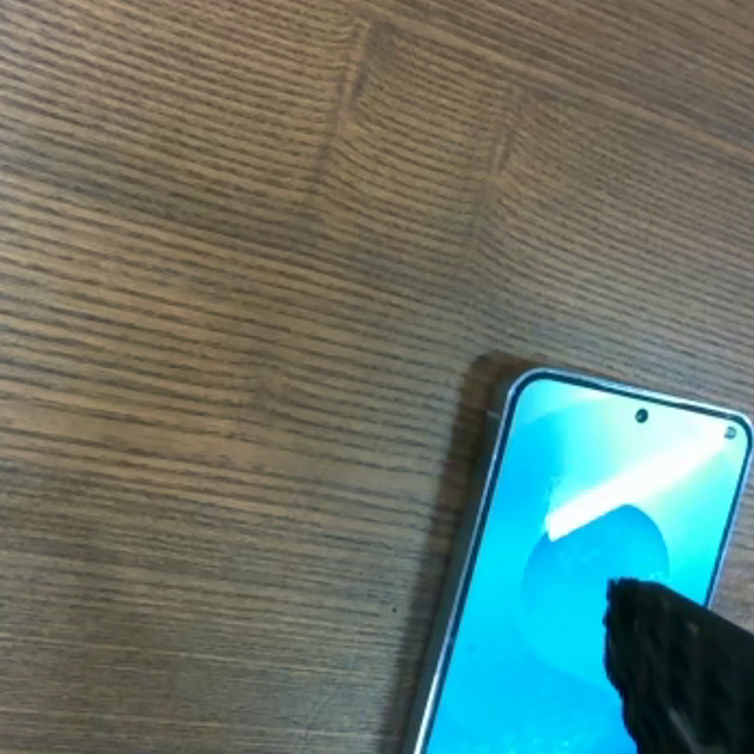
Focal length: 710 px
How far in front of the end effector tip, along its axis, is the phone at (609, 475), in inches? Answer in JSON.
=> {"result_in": 2.4}
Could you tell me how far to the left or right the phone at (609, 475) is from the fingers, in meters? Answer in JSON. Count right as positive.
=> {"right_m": 0.073}
